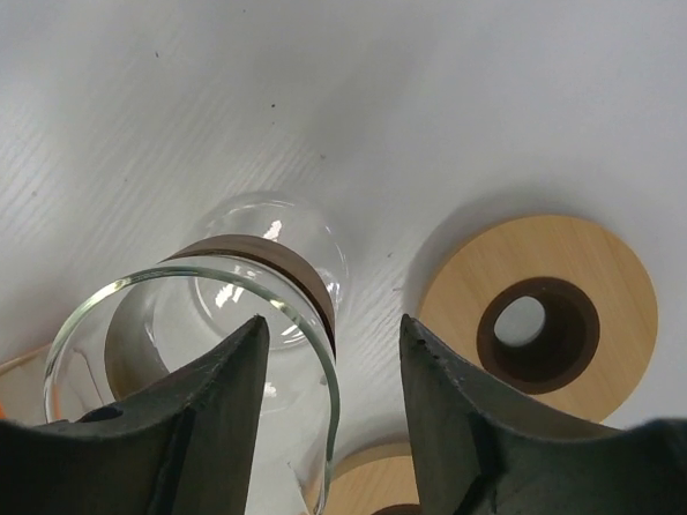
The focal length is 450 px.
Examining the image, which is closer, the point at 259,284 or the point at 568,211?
the point at 259,284

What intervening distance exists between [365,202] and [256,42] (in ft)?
0.301

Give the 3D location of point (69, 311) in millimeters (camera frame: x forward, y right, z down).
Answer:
(239, -146, 29)

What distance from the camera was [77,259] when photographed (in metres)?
0.233

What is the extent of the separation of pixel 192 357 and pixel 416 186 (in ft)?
0.493

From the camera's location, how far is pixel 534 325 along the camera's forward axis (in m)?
0.245

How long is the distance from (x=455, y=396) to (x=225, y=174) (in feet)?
0.580

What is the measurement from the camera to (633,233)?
9.30 inches

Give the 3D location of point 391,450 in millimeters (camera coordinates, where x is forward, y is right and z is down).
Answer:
(239, 26, 104)

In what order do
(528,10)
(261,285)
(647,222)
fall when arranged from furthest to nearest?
(647,222) → (528,10) → (261,285)

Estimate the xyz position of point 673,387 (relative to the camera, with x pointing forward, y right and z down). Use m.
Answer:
(0.255, 0.190, 0.075)

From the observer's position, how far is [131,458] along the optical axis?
50 millimetres

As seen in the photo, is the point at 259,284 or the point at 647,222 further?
the point at 647,222

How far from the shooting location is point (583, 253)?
21.2 cm

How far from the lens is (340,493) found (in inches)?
9.33

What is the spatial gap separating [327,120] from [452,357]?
15.1cm

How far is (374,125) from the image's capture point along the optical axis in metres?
0.223

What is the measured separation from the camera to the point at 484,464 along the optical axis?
6.1 centimetres

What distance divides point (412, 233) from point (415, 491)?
13.7 cm

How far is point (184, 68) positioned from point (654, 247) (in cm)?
25.7

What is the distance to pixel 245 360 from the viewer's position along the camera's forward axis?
0.108 meters

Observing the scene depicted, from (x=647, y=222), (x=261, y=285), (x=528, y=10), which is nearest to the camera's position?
(x=261, y=285)
